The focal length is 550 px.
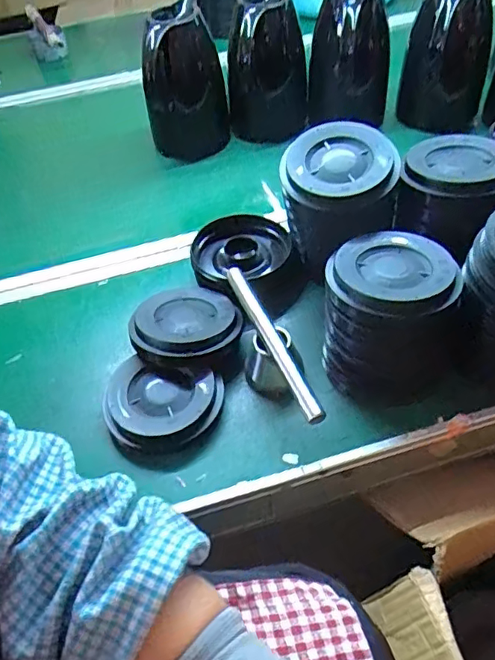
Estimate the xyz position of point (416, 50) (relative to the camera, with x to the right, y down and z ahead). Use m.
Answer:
(0.265, -0.438, 0.845)

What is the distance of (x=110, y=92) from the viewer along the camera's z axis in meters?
0.949

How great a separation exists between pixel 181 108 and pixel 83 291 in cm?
37.1

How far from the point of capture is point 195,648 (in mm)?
280

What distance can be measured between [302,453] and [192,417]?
112mm

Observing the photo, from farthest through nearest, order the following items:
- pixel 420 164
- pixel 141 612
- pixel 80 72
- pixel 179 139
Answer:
pixel 80 72 > pixel 179 139 > pixel 420 164 > pixel 141 612

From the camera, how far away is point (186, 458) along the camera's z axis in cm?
53.7

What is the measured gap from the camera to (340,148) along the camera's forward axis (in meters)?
0.586

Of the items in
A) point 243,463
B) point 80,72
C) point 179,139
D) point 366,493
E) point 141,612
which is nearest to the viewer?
point 141,612

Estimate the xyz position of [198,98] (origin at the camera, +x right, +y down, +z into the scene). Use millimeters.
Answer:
(-79, -379, 879)

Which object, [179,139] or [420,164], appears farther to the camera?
[179,139]

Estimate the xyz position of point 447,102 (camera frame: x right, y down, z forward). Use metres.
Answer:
(0.318, -0.361, 0.861)

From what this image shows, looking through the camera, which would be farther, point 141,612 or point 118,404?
point 118,404

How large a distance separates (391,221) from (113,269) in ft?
1.170

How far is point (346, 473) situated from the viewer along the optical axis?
611 millimetres

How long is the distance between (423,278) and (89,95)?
0.746 m

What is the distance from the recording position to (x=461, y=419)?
1.765 ft

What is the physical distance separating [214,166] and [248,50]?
17.7 cm

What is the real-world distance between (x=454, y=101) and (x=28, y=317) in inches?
28.43

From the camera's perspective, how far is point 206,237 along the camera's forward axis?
0.688m

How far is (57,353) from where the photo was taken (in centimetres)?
63.2

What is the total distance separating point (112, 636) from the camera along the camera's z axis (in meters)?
0.271
